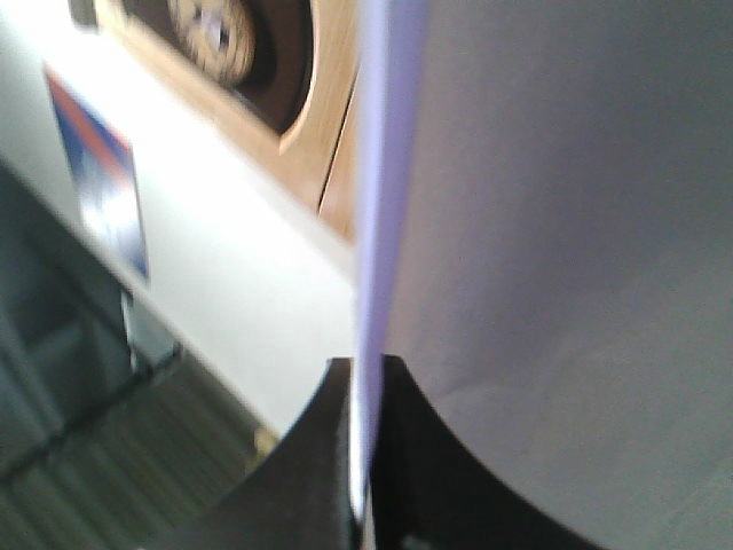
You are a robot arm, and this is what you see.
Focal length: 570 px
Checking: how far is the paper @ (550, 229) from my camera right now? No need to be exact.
Around 0.28 metres

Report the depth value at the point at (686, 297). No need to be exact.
Around 0.29 metres

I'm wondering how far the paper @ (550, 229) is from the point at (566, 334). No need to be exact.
Around 0.08 metres

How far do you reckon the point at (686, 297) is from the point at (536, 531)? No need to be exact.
Around 0.27 metres

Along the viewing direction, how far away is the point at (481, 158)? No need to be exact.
Around 0.25 metres

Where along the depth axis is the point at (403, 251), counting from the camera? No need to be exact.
Around 0.34 metres

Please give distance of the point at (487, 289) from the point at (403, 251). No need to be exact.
Around 0.05 metres

